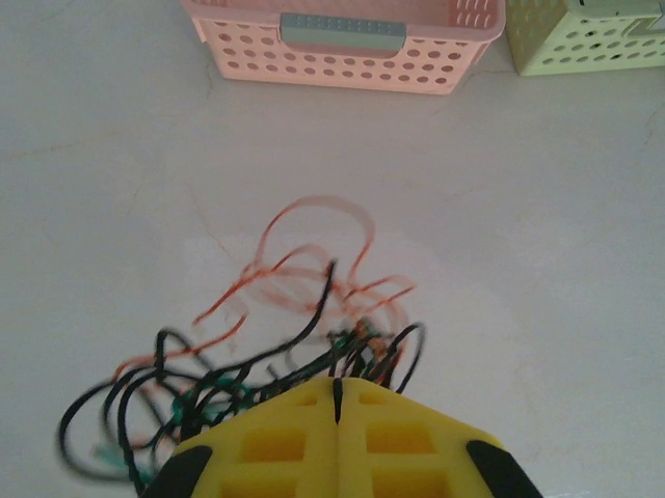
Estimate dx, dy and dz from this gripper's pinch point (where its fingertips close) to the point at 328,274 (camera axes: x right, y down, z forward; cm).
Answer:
(-0.5, -1.6, 21.0)

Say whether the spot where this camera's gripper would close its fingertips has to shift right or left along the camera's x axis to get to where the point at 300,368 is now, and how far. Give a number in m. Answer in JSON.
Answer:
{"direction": "left", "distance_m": 0.024}

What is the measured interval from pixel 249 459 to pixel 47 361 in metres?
0.289

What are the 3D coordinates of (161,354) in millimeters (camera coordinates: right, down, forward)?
(-120, 74, 286)

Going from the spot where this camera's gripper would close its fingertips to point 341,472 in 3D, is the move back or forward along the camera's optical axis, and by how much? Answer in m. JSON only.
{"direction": "back", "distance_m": 0.035}

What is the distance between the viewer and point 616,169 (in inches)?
13.18

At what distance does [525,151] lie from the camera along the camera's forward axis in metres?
0.334

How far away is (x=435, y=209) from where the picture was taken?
1.048ft

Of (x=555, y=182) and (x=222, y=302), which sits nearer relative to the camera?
(x=222, y=302)

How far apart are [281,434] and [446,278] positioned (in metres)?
0.253

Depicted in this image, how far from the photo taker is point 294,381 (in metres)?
0.285

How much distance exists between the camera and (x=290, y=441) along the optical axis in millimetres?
73

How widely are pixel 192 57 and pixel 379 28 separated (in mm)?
171

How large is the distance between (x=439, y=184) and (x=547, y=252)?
99 mm

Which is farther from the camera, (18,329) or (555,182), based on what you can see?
(555,182)

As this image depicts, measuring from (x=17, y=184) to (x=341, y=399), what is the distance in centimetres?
34.3

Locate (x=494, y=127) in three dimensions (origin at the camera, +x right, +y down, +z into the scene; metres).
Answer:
(0.134, -0.101, 0.338)

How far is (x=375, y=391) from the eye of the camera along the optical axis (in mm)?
83

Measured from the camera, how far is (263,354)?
0.948 ft

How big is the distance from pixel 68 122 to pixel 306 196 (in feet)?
0.653

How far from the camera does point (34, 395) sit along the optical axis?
10.85 inches

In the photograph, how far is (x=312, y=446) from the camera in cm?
6.5

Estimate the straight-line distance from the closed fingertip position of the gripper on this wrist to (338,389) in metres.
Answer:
0.011

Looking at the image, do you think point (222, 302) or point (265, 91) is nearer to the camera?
point (222, 302)

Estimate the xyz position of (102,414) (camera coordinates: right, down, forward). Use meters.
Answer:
(-0.157, 0.113, 0.275)

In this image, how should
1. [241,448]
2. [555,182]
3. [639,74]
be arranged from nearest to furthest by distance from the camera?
[241,448]
[555,182]
[639,74]

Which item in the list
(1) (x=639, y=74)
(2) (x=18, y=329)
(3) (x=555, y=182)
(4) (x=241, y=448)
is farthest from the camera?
(1) (x=639, y=74)
